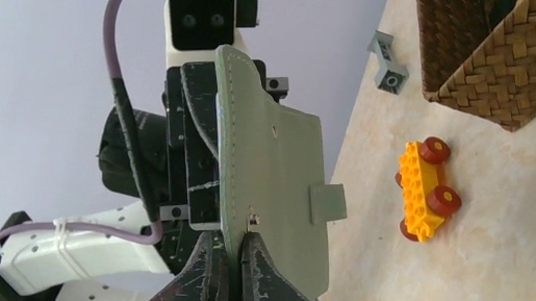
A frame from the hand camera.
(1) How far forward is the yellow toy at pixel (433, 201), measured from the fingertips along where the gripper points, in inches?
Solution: 6.5
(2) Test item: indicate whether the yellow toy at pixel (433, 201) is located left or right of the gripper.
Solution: right
